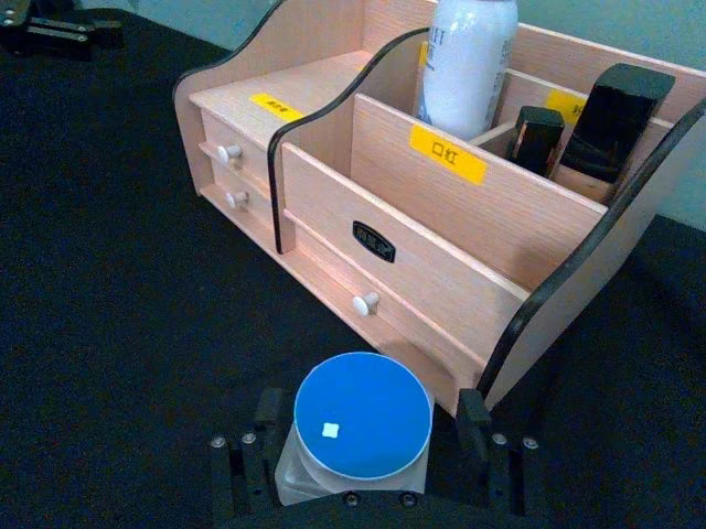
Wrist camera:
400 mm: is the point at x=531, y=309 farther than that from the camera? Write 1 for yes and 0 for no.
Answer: 0
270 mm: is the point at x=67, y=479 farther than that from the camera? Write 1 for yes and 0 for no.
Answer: 0
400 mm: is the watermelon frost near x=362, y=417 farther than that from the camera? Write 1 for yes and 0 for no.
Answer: 0
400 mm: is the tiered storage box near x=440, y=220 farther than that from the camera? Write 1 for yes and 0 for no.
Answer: 0
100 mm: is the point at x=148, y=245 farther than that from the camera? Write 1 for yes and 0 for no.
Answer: 1
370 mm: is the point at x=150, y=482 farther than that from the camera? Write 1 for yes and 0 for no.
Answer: 0
